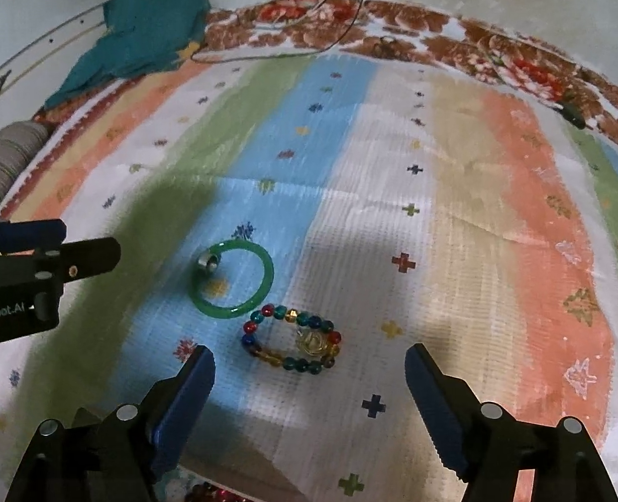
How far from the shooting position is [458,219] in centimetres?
26.1

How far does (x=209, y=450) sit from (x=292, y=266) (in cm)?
15.4

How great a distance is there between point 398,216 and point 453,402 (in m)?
0.213

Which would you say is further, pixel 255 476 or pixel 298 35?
pixel 298 35

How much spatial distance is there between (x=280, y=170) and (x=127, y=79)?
604mm

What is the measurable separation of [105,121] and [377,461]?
64.7 centimetres

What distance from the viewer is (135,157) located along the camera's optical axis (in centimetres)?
35.4

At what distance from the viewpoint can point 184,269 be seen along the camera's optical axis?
0.822 ft

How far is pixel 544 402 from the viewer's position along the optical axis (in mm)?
163

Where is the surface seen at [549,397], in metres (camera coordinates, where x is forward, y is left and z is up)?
(0.164, -0.190, -0.111)

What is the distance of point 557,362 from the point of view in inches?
7.02

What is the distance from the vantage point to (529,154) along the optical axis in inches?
12.99

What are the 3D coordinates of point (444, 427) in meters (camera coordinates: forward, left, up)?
(0.067, -0.037, -0.047)

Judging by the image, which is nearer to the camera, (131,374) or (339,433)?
(339,433)

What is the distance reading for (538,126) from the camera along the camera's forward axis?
38.0 cm

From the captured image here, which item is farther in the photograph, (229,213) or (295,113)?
(295,113)

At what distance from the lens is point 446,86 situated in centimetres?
44.3
